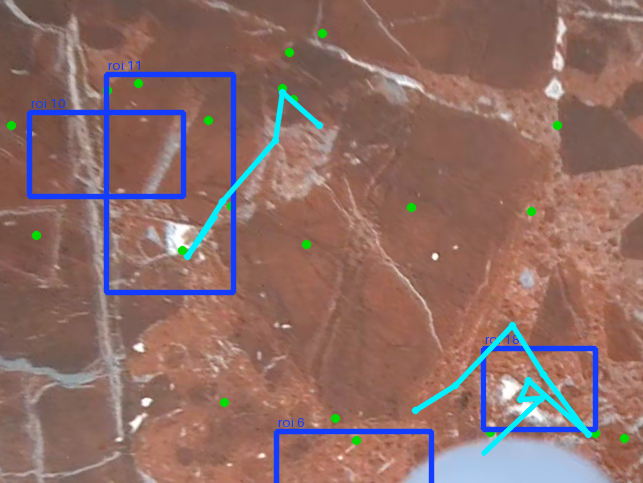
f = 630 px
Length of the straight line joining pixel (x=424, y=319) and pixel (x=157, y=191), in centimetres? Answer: 9
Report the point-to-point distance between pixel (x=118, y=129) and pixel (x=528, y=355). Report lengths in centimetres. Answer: 15
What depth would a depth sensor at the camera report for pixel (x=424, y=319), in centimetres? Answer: 18
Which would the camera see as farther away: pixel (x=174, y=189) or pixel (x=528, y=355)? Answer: pixel (x=174, y=189)
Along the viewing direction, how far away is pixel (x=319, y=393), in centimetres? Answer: 18
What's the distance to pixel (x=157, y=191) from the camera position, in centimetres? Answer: 22
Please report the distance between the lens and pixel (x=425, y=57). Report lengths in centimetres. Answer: 21
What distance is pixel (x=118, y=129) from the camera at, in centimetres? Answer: 24
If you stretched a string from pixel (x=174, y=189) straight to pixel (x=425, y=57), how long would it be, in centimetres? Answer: 9
